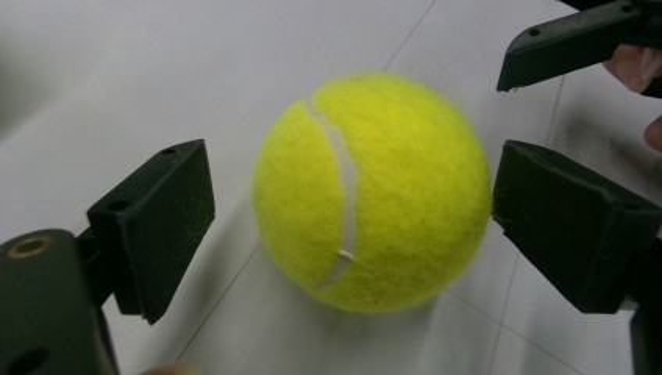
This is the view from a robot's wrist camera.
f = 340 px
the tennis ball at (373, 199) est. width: 0.059 metres
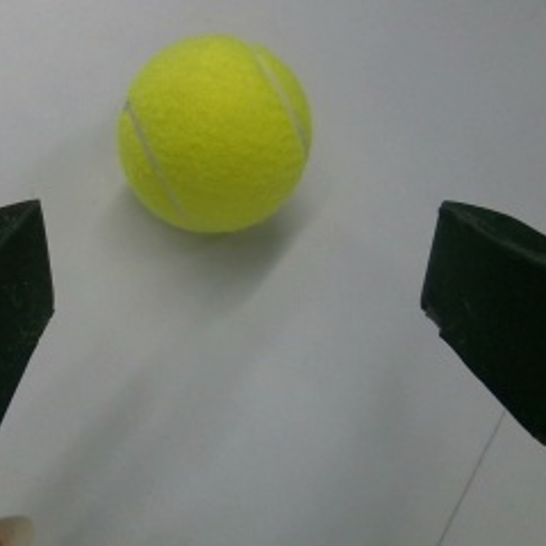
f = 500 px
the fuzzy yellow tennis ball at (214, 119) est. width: 0.062 metres
